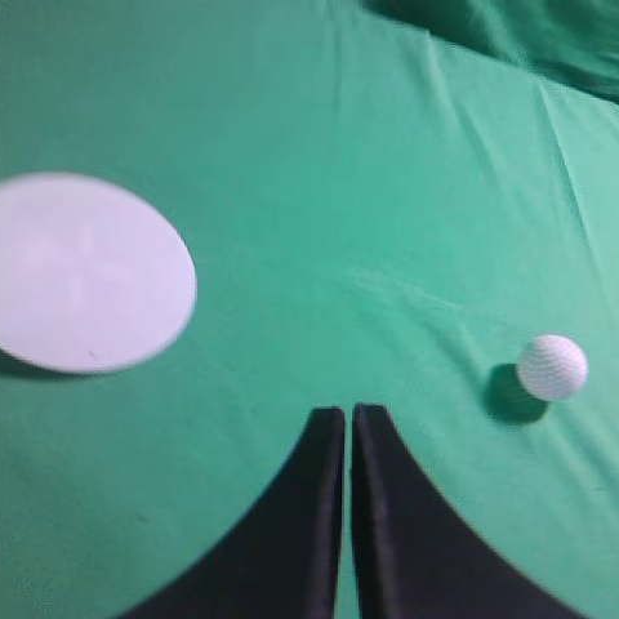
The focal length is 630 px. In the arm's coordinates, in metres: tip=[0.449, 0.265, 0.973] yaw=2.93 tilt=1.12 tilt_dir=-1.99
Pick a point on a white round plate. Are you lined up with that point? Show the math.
White round plate: pixel (67, 271)
Going straight down, the gripper lands: below the picture
Error right in the picture ≈ -0.081 m
Error up in the picture ≈ 0.164 m
Picture right, in the arm's axes = (cos(yaw), sin(yaw)) = (cos(2.93), sin(2.93)) = (-0.978, 0.210)
Picture up, in the arm's axes = (-sin(yaw), cos(yaw)) = (-0.210, -0.978)
Move = error right * picture right + error up * picture up = -0.081 * (-0.978, 0.210) + 0.164 * (-0.210, -0.978) = (0.045, -0.177) m
Goal = tip + move = (0.449, 0.265) + (0.045, -0.177) = (0.494, 0.088) m
Distance to move = sqrt(0.045^2 + (-0.177)^2) = 0.183 m
Lined up (within 0.02 m)? 0.183 >= 0.02, so no
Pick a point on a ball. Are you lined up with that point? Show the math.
Ball: pixel (552, 368)
Going straight down, the gripper lands: below the picture
Error right in the picture ≈ 0.187 m
Error up in the picture ≈ 0.153 m
Picture right, in the arm's axes = (cos(yaw), sin(yaw)) = (cos(2.93), sin(2.93)) = (-0.978, 0.210)
Picture up, in the arm's axes = (-sin(yaw), cos(yaw)) = (-0.210, -0.978)
Move = error right * picture right + error up * picture up = 0.187 * (-0.978, 0.210) + 0.153 * (-0.210, -0.978) = (-0.215, -0.110) m
Goal = tip + move = (0.449, 0.265) + (-0.215, -0.110) = (0.234, 0.155) m
Distance to move = sqrt((-0.215)^2 + (-0.110)^2) = 0.242 m
Lined up (within 0.02 m)? 0.242 >= 0.02, so no
